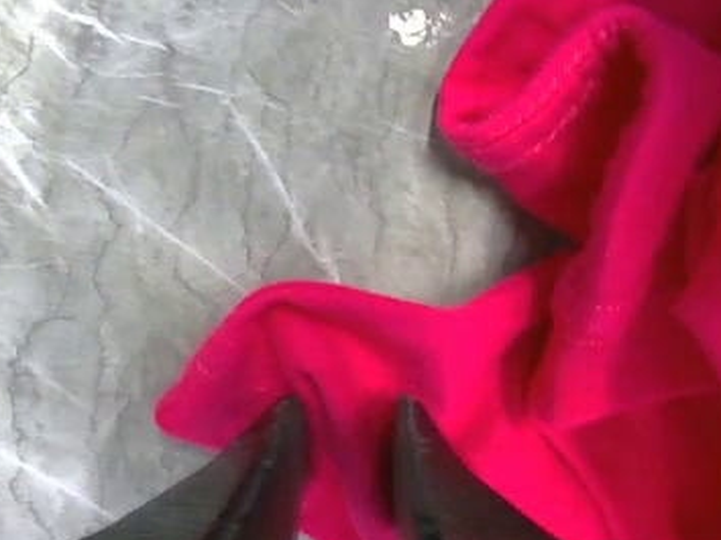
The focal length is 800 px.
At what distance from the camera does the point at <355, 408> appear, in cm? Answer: 14.3 centimeters.
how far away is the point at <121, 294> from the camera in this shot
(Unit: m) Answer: 0.145 meters.
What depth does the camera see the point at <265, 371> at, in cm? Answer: 14.5 centimeters.
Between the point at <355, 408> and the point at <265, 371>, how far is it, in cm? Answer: 1.8 centimeters.
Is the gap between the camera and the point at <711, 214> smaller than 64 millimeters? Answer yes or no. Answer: No.
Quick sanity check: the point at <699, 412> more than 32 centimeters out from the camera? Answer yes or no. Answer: No.
